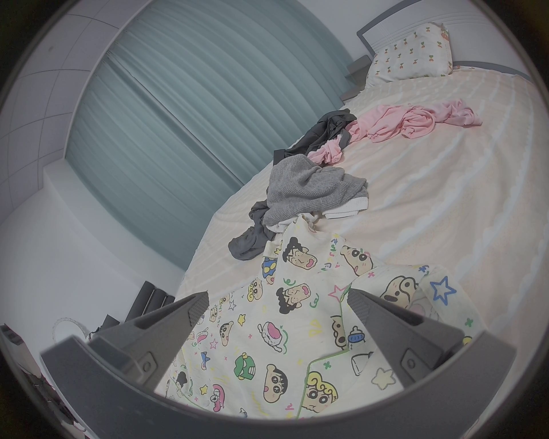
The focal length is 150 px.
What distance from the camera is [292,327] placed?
0.577 feet

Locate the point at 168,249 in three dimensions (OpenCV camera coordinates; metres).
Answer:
(-1.511, 0.418, 1.811)

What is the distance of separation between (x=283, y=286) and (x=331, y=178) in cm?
21.1

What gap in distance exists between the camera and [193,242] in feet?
5.950

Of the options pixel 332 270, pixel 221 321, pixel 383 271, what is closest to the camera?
pixel 383 271

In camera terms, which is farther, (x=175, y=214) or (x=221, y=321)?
(x=175, y=214)

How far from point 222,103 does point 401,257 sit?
1529mm

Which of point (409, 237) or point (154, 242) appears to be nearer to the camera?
point (409, 237)

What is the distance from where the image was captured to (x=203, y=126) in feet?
3.708

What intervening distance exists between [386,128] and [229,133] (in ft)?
4.177

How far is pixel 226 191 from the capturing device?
1.495m

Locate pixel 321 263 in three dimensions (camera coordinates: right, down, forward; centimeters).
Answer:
(6.9, 6.5, 20.9)

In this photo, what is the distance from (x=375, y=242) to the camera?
6.98 inches

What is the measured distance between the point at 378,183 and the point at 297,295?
0.245 metres

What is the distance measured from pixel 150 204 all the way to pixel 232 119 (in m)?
1.356

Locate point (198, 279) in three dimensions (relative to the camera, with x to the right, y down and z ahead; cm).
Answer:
(-31.2, 24.3, 54.2)

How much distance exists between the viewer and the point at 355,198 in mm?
237

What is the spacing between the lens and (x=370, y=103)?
0.513 meters

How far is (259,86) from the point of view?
1010 mm

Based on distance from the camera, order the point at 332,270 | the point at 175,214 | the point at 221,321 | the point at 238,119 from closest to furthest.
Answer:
the point at 332,270 < the point at 221,321 < the point at 238,119 < the point at 175,214

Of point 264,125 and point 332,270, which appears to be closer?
point 332,270

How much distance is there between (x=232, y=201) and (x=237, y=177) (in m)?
0.409

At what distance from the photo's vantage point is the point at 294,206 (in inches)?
11.45
